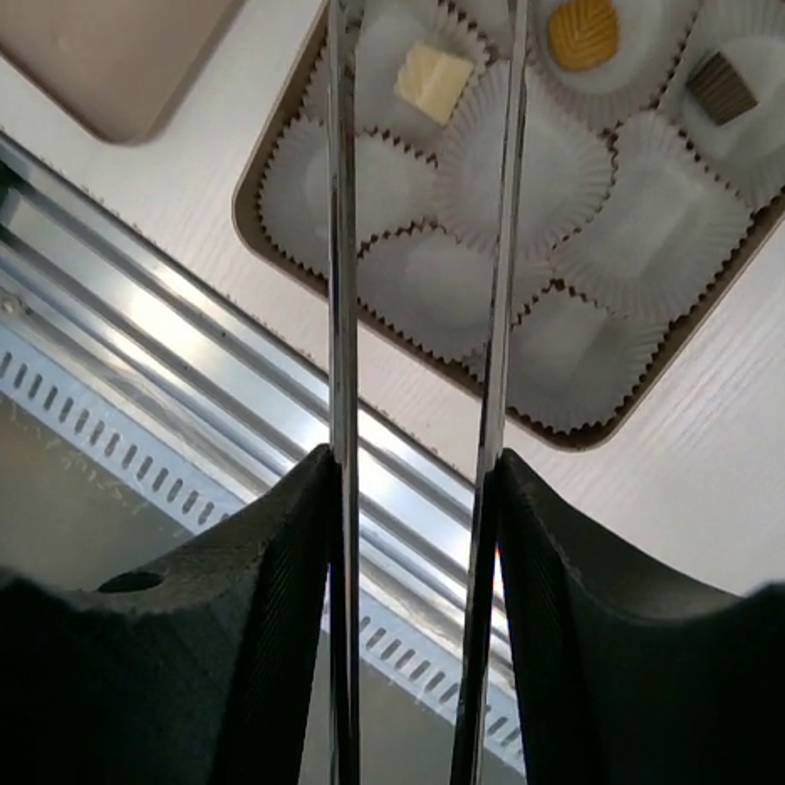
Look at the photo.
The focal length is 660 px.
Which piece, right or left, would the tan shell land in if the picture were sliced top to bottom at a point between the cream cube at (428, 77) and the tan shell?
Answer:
Right
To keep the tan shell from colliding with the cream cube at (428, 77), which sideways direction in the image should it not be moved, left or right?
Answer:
Left
